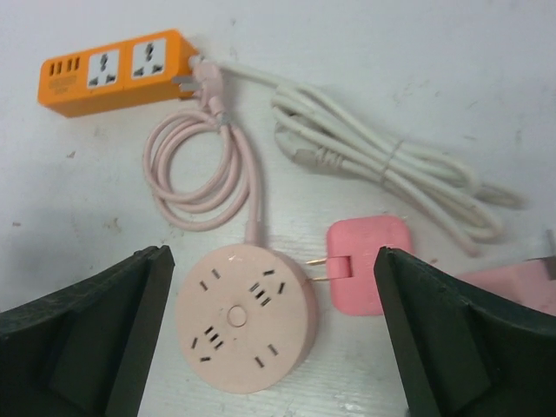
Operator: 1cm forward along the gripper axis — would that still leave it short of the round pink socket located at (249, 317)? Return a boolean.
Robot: True
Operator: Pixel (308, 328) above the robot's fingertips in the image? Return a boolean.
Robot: False.
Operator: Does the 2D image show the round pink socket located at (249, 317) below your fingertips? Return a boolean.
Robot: True.
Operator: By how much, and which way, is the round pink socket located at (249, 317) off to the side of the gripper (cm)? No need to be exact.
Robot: My estimate is 2cm to the left.
